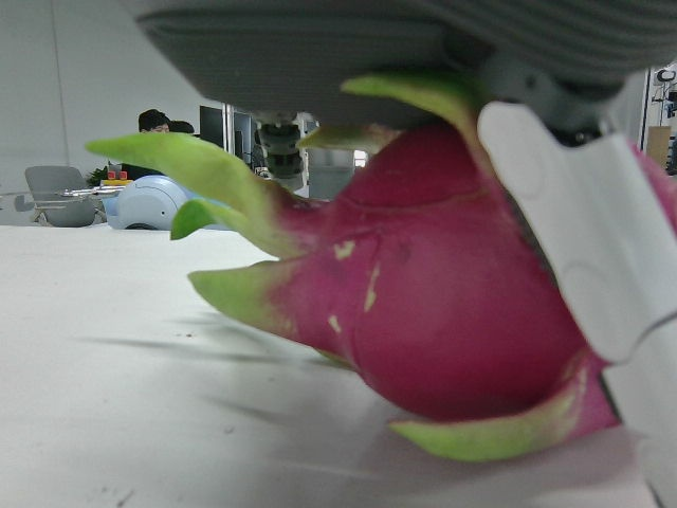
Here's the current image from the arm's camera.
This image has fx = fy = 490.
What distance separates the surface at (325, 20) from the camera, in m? About 0.076 m.
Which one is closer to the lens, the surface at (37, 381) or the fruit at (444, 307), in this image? The nearer one is the fruit at (444, 307).
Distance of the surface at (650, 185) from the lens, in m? 0.069 m, roughly.
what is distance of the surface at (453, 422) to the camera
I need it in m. Somewhere near 0.119 m.
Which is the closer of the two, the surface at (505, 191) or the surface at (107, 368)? The surface at (505, 191), it seems.
